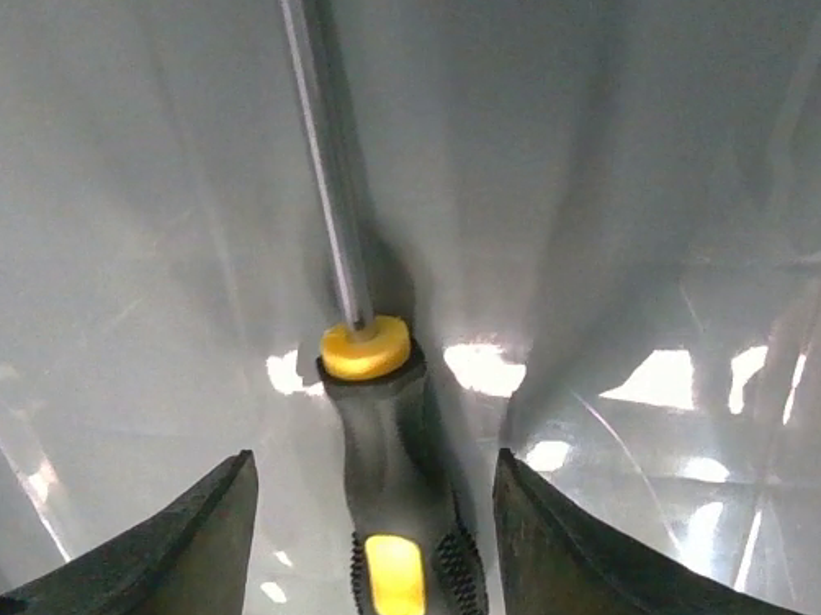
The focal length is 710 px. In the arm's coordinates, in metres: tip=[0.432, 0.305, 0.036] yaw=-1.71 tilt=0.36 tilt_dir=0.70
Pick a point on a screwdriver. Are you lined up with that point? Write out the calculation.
Screwdriver: pixel (404, 553)
Where the gripper would land: (374, 467)
Error right in the picture: about 0.010 m
Error up in the picture: about -0.012 m
Picture right, in the arm's axes = (cos(yaw), sin(yaw)) = (cos(-1.71), sin(-1.71)) = (-0.139, -0.990)
Picture up, in the arm's axes = (-sin(yaw), cos(yaw)) = (0.990, -0.139)
Move = error right * picture right + error up * picture up = 0.010 * (-0.139, -0.990) + (-0.012) * (0.990, -0.139) = (-0.013, -0.008) m
Target = tip + move = (0.432, 0.305) + (-0.013, -0.008) = (0.419, 0.297) m
Length of the move = sqrt((-0.013)^2 + (-0.008)^2) = 0.015 m
Lined up (within 0.02 m)? 0.015 < 0.02, so yes
